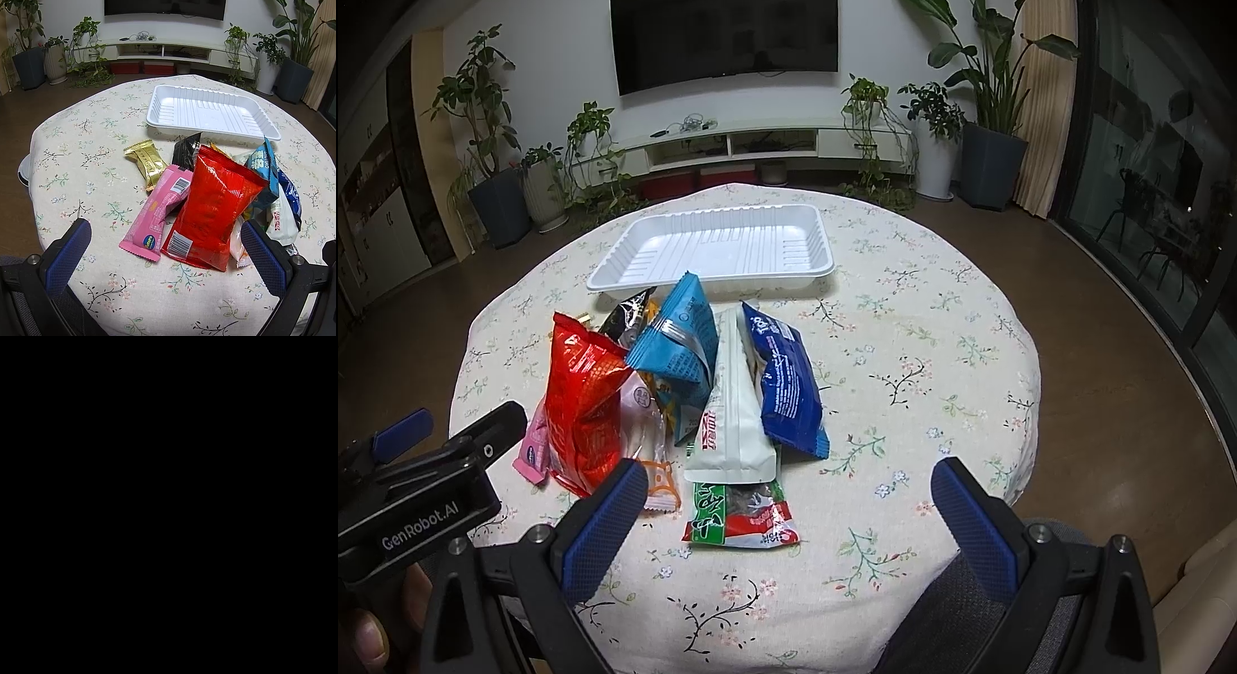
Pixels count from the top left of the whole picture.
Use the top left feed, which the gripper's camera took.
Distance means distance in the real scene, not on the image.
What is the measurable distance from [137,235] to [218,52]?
77.39 inches

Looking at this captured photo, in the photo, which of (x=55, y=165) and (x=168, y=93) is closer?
(x=55, y=165)

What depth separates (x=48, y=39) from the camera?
135.5 centimetres

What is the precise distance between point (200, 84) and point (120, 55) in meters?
1.614

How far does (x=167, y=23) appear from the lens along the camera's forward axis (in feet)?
5.242

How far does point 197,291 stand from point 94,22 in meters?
2.328

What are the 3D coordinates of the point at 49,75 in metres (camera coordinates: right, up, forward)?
(-1.418, 1.113, 1.628)

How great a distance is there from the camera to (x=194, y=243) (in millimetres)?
169

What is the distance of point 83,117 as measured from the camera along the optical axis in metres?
0.370

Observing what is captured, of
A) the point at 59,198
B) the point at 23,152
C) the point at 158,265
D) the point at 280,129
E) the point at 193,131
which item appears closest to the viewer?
the point at 158,265

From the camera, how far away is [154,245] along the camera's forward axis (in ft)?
0.596

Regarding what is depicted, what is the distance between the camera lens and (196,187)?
17.0 cm

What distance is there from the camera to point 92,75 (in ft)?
5.367

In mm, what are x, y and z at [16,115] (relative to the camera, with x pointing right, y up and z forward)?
(-1505, 528, 1289)

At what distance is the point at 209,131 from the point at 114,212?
209 mm

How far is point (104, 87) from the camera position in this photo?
5.250ft

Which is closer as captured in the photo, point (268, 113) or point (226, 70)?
point (268, 113)
